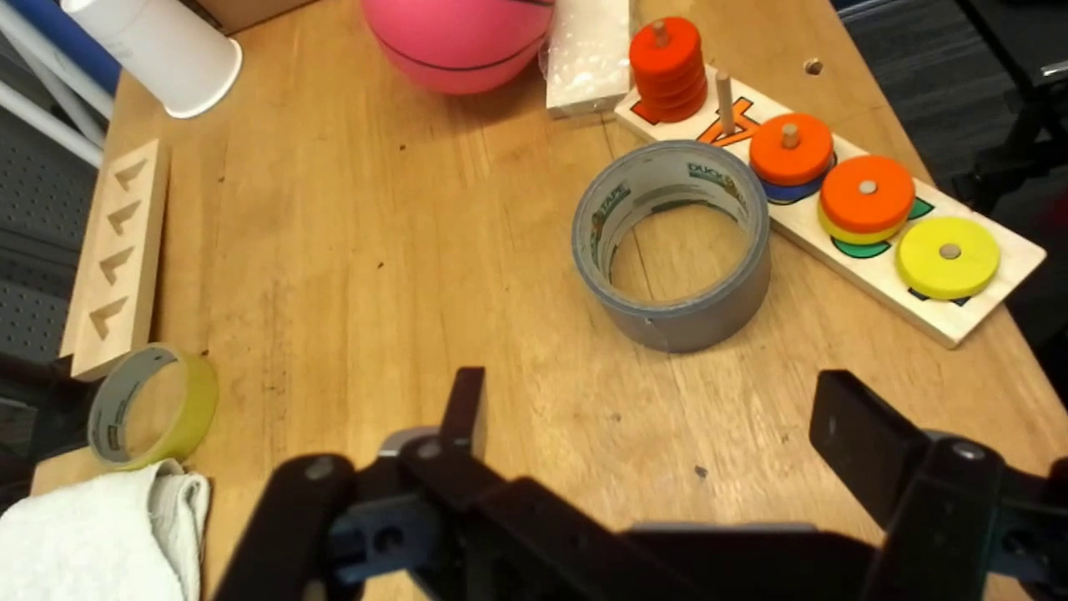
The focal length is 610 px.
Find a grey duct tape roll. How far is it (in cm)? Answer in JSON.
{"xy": [701, 321], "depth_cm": 26.8}
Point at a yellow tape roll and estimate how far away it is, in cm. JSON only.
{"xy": [199, 410], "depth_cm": 39.0}
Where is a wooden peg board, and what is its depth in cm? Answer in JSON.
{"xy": [1005, 259], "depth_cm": 25.5}
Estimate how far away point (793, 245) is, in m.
0.303
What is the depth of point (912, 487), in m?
0.098
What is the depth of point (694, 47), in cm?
30.7
